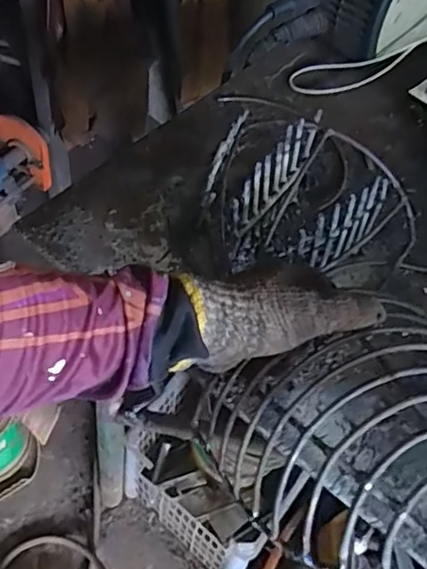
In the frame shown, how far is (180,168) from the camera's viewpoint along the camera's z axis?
2.166ft

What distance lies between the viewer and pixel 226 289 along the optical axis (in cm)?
41.6

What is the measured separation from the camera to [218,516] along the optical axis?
116.5 centimetres

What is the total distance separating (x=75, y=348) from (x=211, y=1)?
1046 mm

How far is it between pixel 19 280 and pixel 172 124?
1.444 ft

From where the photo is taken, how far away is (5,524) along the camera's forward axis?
4.138 feet

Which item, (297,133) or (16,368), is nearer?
(16,368)

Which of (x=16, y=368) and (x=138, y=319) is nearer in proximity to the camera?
(x=16, y=368)

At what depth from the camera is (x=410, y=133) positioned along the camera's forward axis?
754 mm

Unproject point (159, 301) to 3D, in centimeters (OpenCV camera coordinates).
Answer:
(-3.7, 1.0, 38.1)

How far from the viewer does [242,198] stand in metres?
0.539

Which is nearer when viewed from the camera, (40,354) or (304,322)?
(40,354)

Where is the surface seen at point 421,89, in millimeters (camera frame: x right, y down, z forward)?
(281, -267, 757)

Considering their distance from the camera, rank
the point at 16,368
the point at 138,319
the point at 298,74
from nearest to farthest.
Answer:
the point at 16,368, the point at 138,319, the point at 298,74

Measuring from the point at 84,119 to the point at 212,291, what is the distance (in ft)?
3.033

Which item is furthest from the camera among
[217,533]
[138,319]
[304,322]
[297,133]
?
[217,533]

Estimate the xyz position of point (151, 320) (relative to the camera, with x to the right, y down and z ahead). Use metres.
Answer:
(-0.042, 0.023, 0.379)

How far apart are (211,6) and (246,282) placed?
3.183ft

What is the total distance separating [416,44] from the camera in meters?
0.820

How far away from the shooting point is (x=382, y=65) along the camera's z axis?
805 millimetres

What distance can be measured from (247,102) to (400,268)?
0.312m

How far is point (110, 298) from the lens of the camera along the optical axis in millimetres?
374

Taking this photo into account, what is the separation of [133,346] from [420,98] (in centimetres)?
57.9
